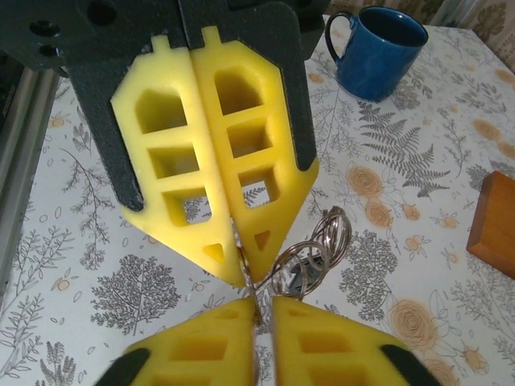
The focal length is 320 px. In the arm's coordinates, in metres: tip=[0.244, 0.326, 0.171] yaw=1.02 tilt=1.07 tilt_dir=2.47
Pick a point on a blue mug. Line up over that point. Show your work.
Blue mug: at (374, 52)
Going straight down, the gripper lands at: (217, 371)
Error right in the image ≈ 0.156 m
Error up in the image ≈ 0.318 m
Image right, in the arm's axes = (cos(yaw), sin(yaw)) = (cos(1.02), sin(1.02)) = (0.523, 0.852)
Image up, in the arm's axes = (-sin(yaw), cos(yaw)) = (-0.852, 0.523)
Move = error right × image right + error up × image up = 0.156 × (0.523, 0.852) + 0.318 × (-0.852, 0.523) = (-0.189, 0.299) m
Target = tip + move = (0.244, 0.326) + (-0.189, 0.299) = (0.055, 0.625) m
Distance to move = √((-0.189)² + 0.299²) = 0.354 m
Lined up before moving (within 0.02 m)? 0.354 ≥ 0.02, so no
